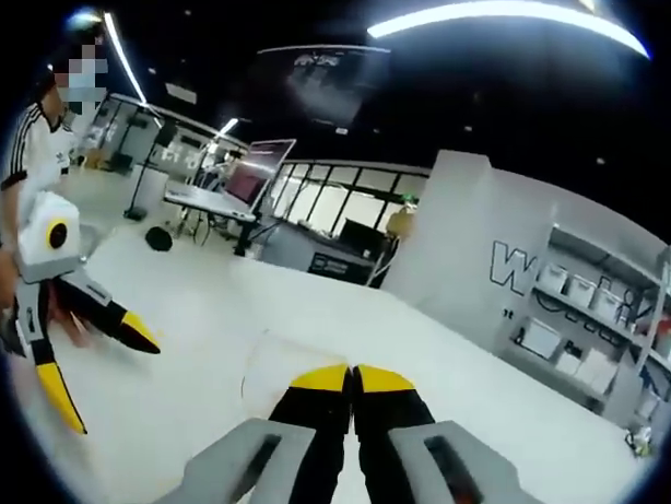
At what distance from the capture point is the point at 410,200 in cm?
363.0

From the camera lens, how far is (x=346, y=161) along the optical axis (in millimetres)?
4888

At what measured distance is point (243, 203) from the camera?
625mm

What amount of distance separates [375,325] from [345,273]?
205.5cm

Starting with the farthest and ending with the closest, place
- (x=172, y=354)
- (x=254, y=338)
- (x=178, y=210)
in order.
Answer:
(x=178, y=210) → (x=254, y=338) → (x=172, y=354)

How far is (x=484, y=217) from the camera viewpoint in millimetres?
2318

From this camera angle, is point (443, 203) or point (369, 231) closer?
point (443, 203)

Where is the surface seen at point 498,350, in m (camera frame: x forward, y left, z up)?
(1.796, -1.685, -1.012)

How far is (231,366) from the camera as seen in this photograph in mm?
230

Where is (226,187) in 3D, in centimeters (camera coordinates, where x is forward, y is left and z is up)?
(80.5, 42.3, 25.2)

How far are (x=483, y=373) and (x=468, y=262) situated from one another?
219.4cm

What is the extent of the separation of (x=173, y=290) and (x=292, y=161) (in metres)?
6.380

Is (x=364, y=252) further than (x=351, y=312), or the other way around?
(x=364, y=252)

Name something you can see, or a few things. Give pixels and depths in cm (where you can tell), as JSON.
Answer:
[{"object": "monitor", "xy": [245, 178], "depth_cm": 69.9}, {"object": "bag", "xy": [270, 371]}]

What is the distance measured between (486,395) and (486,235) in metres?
2.436

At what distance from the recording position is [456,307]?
2.353 metres

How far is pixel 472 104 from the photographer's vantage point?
1.784 m

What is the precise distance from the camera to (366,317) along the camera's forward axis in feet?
2.074
